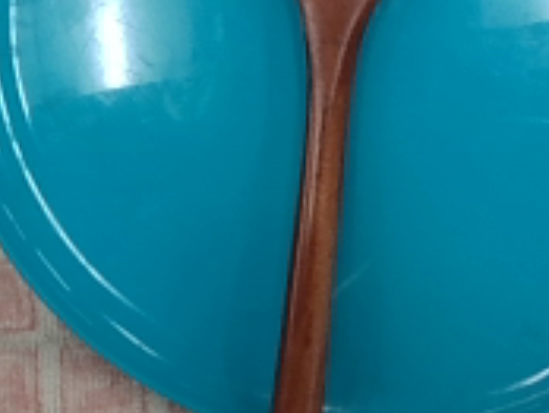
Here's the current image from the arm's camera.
Estimate the distance between the camera and the spot at (200, 96). [centimetres] Tell me briefly. 20.1 cm or so.
camera to the spot at (89, 307) distance pls
[centimetres] Tell me briefly. Estimated at 20.2 cm.
What's the distance to the spot at (156, 301) from the camera position? [centimetres] Tell me briefly. 20.3 cm or so.
What is the distance between the camera and the spot at (115, 137)? [centimetres] Answer in a sentence. Its depth is about 20.2 cm.
Would the spot at (519, 115) be more than 8.3 cm from the camera in this shot? Yes
